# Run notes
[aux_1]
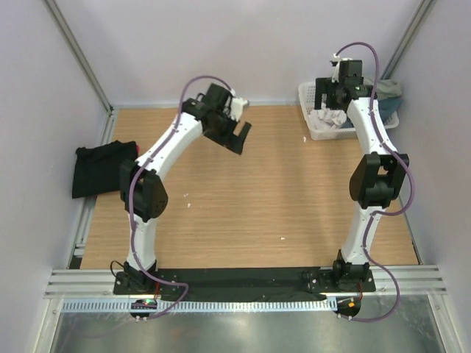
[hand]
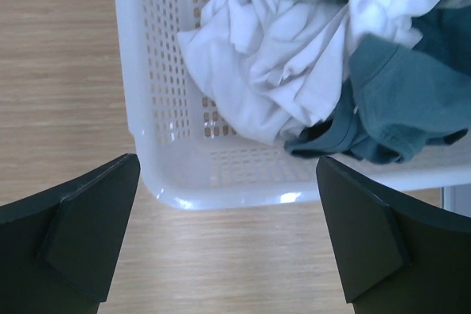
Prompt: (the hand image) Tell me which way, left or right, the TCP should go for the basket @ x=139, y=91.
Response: left

